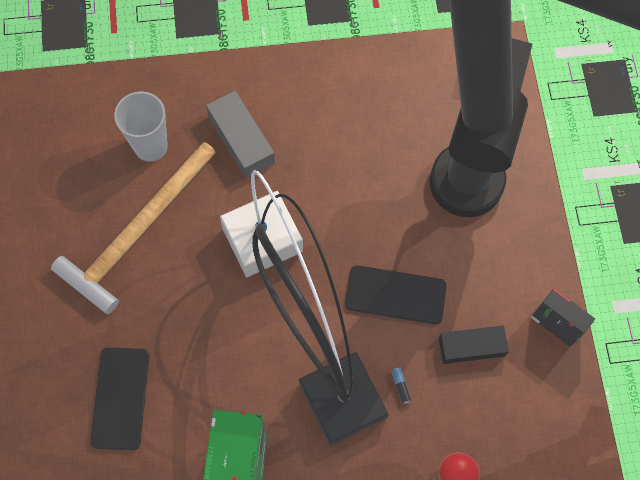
> What's the distance from my viewpoint to the ball at column 458, row 468?
1.34 meters
> Camera-wise, pixel column 255, row 456 or the battery at column 401, row 385, which is closer?
Pixel column 255, row 456
> How far apart, point to point, are the ball at column 458, row 468 and the hammer at column 129, row 235?
0.59 meters
> Give me the range from the camera to the hammer at column 129, row 235.
1.48 meters
> Please report the distance between the lens and the block at column 240, row 134.
1.52 meters
> How far does pixel column 250, row 344 lie from the point of view of this shot?
1.45 meters
> Estimate depth: pixel column 78, row 232.
1.50 meters
> Which is more close to camera, pixel column 594, row 328 or pixel column 120, row 437?
Pixel column 120, row 437
